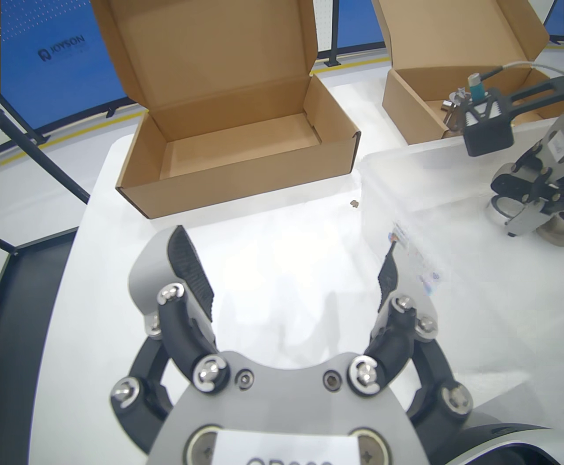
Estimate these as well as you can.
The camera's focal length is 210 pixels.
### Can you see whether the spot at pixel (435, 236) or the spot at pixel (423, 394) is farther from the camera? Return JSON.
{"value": "spot at pixel (435, 236)"}

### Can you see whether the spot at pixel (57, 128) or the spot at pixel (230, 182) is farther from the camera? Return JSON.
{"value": "spot at pixel (57, 128)"}

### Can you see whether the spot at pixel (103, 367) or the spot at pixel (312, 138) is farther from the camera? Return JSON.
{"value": "spot at pixel (312, 138)"}

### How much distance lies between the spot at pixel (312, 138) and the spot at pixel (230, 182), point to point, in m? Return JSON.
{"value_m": 0.183}

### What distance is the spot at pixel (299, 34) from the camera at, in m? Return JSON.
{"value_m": 0.331}

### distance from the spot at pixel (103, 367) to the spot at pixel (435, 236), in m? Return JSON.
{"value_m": 0.403}

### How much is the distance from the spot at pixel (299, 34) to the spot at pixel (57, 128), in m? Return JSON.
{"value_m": 2.656}

